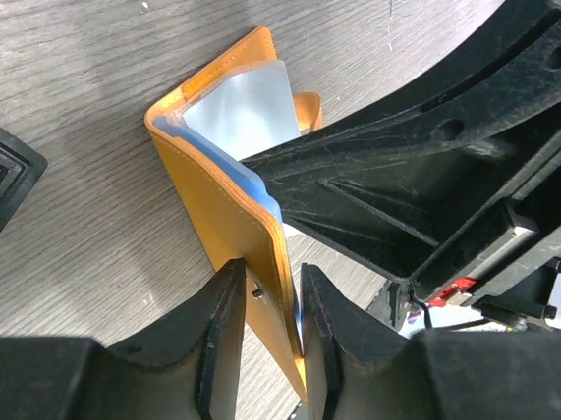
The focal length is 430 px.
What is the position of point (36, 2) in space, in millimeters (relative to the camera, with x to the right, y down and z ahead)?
(-68, -58, 118)

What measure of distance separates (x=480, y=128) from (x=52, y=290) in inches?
5.77

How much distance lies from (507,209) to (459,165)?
2.1cm

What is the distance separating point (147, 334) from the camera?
8.0 centimetres

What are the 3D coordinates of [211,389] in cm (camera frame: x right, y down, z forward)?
(-1.1, 3.0, 6.9)

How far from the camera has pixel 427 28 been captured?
1.184ft

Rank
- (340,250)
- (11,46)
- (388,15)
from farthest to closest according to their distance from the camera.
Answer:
(388,15)
(340,250)
(11,46)

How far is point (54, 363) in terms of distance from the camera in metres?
0.032

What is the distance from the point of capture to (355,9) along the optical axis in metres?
0.257

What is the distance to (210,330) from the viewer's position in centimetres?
8.2

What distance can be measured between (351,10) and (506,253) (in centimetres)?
17.7

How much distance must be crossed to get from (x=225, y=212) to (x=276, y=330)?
4.3 centimetres

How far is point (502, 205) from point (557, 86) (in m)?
0.041

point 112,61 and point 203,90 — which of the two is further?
point 203,90

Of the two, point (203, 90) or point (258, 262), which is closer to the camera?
point (258, 262)

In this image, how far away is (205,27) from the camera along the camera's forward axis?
0.169 meters

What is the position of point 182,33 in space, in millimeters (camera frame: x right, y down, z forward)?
(-37, -67, 160)

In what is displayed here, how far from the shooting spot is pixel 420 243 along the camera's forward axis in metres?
0.163

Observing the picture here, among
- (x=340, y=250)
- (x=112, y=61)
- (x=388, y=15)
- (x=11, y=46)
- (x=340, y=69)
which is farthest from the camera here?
(x=388, y=15)

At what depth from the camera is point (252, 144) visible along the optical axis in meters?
0.196

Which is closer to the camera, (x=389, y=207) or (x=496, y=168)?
(x=496, y=168)

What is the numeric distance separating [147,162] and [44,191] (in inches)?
1.56

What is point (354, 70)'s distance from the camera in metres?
0.275
